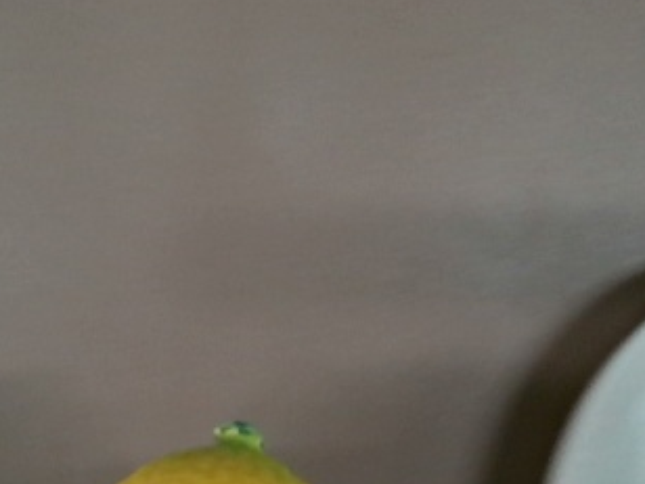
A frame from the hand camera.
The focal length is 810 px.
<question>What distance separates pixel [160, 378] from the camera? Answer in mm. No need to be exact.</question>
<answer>256 mm, roughly.</answer>
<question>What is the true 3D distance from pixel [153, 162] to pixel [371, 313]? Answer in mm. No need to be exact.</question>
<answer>85 mm or so.</answer>
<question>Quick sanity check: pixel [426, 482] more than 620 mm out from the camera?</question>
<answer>No.</answer>
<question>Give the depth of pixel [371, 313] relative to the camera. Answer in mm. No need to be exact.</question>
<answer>Around 269 mm.</answer>
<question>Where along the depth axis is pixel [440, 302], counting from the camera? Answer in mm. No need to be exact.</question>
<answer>The camera is 273 mm from pixel [440, 302].</answer>
